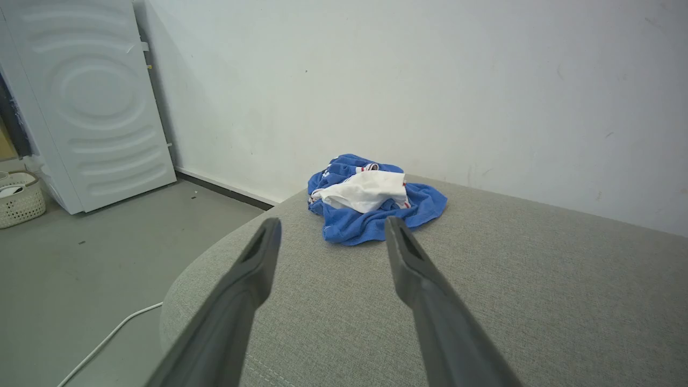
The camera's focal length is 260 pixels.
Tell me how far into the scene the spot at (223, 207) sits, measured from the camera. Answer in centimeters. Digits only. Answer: 122.5
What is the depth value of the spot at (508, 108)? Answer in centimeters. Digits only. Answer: 57.6
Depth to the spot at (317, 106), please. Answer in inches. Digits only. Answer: 33.1
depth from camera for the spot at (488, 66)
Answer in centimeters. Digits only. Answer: 56.8
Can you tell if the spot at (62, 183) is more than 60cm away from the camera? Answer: yes
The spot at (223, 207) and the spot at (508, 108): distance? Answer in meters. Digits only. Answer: 1.151
